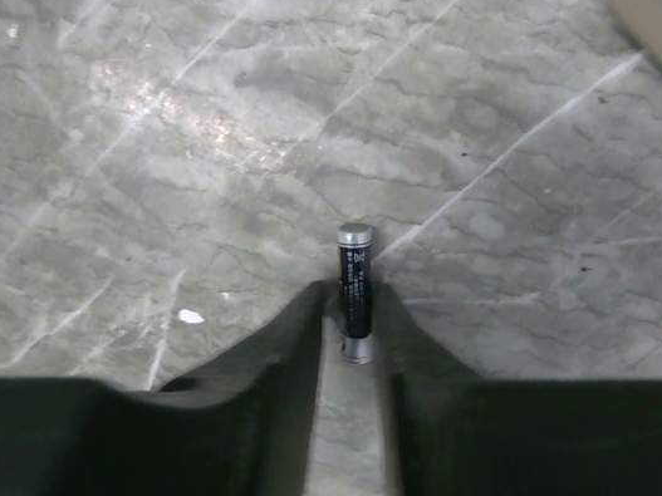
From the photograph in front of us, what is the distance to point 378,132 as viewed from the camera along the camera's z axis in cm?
13.4

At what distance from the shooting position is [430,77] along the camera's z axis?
0.416ft

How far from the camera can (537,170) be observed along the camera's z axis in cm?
13.0

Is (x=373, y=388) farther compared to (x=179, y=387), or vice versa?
(x=373, y=388)

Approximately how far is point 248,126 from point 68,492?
0.120 m

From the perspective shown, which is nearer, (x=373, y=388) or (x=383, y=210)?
(x=383, y=210)

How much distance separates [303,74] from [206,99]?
0.029m

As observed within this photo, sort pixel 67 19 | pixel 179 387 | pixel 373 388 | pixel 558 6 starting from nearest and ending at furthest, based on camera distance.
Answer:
1. pixel 179 387
2. pixel 558 6
3. pixel 67 19
4. pixel 373 388

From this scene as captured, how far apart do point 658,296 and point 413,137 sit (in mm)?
85

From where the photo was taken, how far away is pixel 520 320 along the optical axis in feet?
0.478

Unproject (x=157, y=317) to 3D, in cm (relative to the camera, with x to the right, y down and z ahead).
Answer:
(-5.7, 2.3, 16.8)

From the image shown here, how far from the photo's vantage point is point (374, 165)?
13.7 cm

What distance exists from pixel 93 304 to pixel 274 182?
0.078 m

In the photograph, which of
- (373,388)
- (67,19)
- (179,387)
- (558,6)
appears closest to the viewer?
(179,387)

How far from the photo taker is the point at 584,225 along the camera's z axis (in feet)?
0.435

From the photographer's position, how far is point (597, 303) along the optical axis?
0.458 ft

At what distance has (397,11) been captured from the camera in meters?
0.123

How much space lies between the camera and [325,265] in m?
0.150

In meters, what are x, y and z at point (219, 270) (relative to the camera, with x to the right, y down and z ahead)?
(-0.035, 0.007, 0.158)

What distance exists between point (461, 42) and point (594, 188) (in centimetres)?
5.3

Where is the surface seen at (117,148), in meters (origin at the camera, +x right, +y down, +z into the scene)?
(-0.063, -0.030, 0.150)

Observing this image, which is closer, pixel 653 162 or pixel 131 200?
pixel 653 162

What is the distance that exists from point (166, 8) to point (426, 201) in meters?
0.088
